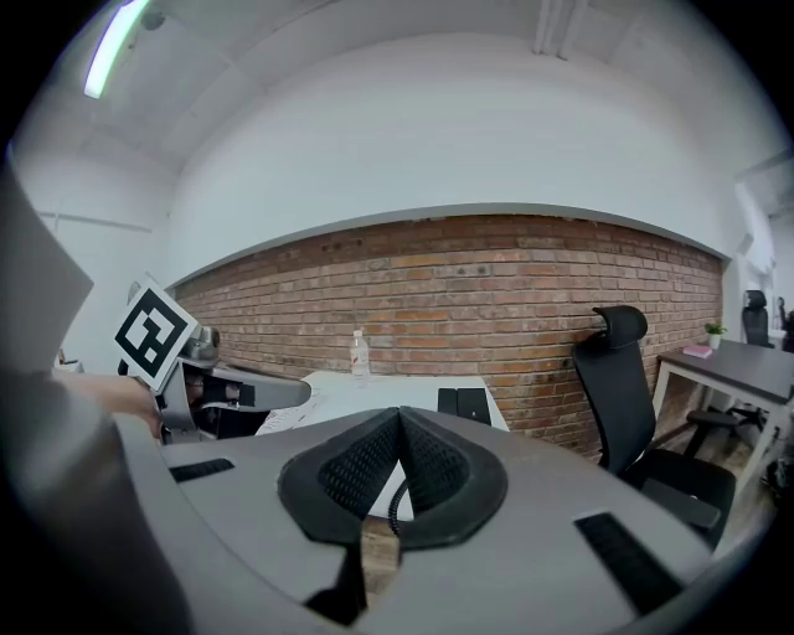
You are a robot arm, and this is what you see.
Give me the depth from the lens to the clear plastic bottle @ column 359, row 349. 27.4 in
